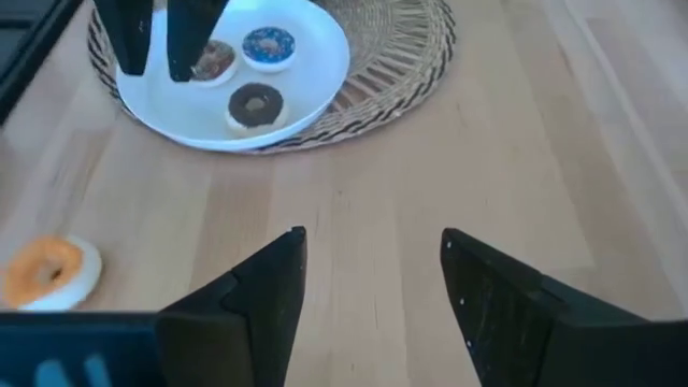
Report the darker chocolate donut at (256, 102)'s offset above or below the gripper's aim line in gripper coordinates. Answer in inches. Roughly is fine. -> up by 1 in
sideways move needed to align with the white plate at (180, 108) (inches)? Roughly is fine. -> left by 6 in
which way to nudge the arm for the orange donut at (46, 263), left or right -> left
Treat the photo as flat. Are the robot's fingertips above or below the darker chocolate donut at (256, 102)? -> below
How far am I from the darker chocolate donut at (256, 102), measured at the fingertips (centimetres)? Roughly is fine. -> 21 cm
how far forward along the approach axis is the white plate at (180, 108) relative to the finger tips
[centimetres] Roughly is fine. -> 20 cm
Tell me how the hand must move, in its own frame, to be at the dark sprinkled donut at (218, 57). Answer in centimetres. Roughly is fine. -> left by 12 cm, up by 6 cm and forward by 23 cm
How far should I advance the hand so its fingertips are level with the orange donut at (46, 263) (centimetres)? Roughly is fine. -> 9 cm
